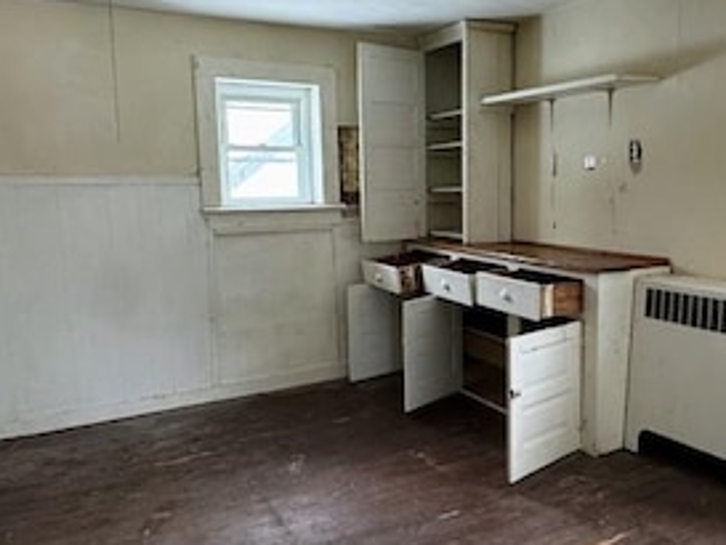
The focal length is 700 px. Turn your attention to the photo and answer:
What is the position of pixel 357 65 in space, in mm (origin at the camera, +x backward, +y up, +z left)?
(-4552, 1335, -10)

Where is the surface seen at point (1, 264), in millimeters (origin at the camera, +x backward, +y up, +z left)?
(-4036, 41, 1829)

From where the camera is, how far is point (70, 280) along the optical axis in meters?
4.18

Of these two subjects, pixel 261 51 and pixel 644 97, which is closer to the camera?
pixel 644 97

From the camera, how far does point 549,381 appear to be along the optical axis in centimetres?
310

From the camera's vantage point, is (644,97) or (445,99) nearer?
(644,97)

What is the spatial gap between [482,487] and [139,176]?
8.64 feet

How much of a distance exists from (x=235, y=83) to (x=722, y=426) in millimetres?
3379

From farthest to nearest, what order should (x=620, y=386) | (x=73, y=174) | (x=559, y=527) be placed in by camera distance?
1. (x=73, y=174)
2. (x=620, y=386)
3. (x=559, y=527)

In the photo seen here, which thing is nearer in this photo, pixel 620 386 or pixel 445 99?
pixel 620 386

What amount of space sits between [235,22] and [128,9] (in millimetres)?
576

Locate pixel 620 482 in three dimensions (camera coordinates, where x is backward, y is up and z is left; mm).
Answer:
(-2916, -928, -1150)

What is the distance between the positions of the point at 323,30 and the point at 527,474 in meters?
3.05

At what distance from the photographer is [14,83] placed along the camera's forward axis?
400 centimetres

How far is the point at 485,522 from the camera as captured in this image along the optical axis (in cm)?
271

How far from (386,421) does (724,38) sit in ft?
8.69

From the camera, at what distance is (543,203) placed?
166 inches

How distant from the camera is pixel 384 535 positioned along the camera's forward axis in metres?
2.69

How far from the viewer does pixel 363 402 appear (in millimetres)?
4360

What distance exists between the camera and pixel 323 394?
4563 mm

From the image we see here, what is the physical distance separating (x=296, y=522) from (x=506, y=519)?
33.1 inches

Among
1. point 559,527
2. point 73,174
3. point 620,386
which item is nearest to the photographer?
point 559,527

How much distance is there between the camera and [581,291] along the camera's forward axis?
3.17 m
